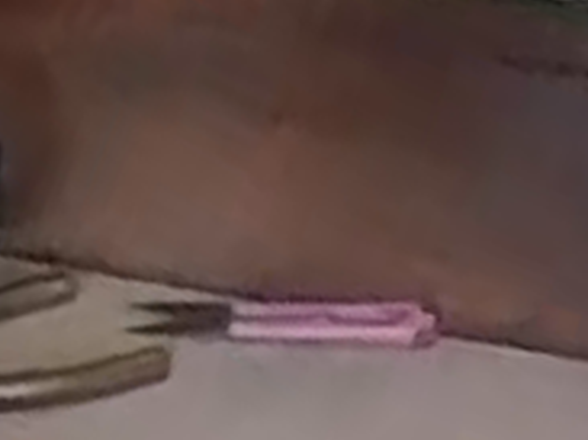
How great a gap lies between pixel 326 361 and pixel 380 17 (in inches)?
4.52

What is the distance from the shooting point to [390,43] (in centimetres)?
59.5

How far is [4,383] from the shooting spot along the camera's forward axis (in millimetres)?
555

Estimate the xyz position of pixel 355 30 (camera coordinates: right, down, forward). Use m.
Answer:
(0.020, -0.063, 0.599)

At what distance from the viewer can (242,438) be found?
532 millimetres

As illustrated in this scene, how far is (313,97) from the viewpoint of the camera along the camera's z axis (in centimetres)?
61.0

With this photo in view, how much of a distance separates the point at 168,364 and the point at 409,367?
78mm

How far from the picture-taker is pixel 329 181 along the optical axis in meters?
0.630

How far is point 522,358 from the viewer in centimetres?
59.3

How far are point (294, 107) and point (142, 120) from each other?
0.220ft

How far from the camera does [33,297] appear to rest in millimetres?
603

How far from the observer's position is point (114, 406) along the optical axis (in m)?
0.544

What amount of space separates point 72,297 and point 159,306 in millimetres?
30

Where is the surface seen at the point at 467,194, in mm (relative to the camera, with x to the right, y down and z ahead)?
(59, -9, 615)

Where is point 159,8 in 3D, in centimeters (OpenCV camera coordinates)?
(-4.6, -7.3, 62.2)

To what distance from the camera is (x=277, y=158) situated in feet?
2.075

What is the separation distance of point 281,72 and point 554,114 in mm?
94

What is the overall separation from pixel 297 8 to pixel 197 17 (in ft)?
0.117
